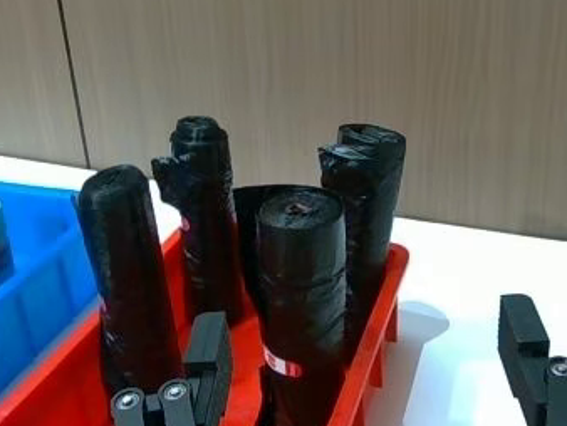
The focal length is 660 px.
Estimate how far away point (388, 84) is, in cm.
61.1
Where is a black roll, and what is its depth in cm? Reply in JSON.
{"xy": [138, 337], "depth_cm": 38.4}
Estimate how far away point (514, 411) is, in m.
0.424
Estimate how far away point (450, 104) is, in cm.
59.9
